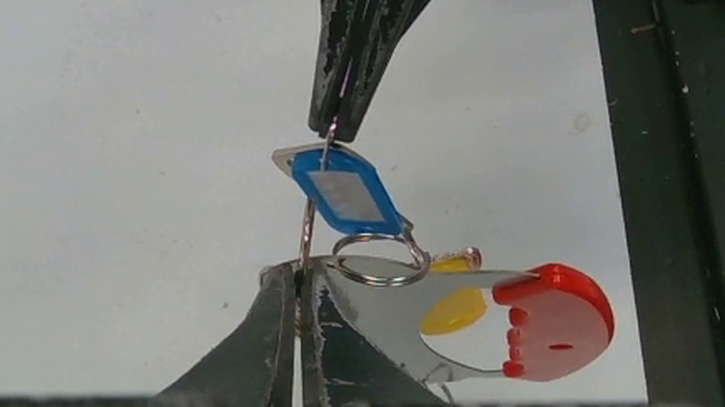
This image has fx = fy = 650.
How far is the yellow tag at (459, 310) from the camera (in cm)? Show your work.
True span: about 2.3 cm
Edge pixels: (422, 333), (485, 295)
Span in the image = sqrt((485 - 422)^2 + (333 - 295)^2) = 74 px
Depth = focal length * true span / span in the image = 650 * 2.3 / 74 = 20.2 cm
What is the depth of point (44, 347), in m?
0.480
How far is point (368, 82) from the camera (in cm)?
14.7
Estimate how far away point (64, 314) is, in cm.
48.8
